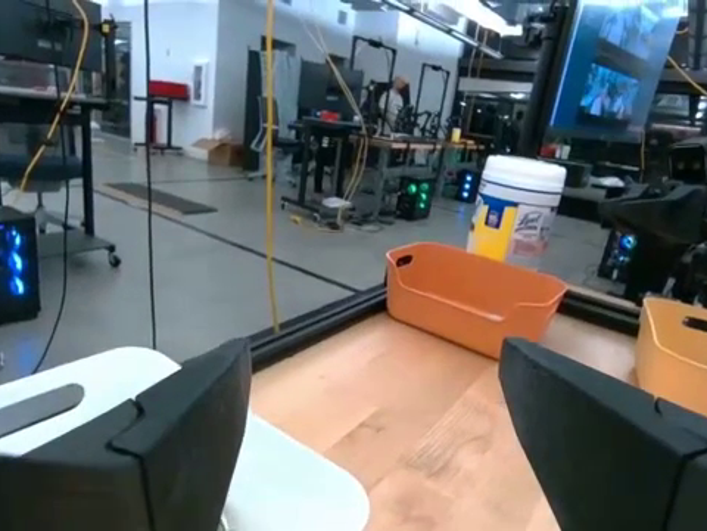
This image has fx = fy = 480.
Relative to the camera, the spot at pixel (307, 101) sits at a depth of 457.5 cm.
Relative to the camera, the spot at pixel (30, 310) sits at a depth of 207.8 cm.
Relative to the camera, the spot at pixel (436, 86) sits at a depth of 473.5 cm.
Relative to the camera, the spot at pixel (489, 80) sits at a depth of 447.9 cm.
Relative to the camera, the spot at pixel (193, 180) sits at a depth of 509.0 cm.
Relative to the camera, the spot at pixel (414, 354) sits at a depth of 53.5 cm.
